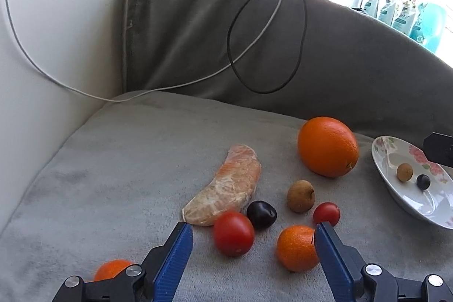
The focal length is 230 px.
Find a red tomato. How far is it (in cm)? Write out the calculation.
Pixel: (232, 228)
Endpoints: (233, 211), (233, 256)
Apparent size = 256 - 211 = 45 px
Real size ≈ 3.2 cm
Distance from the camera = focal length × real size / apparent size = 230 × 3.2 / 45 = 16.4 cm
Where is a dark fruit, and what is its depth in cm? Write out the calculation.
Pixel: (261, 213)
Endpoints: (254, 201), (269, 226)
Apparent size = √((269 - 254)² + (226 - 201)²) = 29 px
Real size ≈ 2.4 cm
Distance from the camera = focal length × real size / apparent size = 230 × 2.4 / 29 = 19.0 cm
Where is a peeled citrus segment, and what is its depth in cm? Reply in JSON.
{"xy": [232, 186], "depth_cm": 18.2}
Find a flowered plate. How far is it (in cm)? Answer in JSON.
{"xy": [439, 204], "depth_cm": 24.2}
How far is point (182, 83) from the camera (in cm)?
32.7
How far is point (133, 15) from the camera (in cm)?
23.6
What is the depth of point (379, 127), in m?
0.370
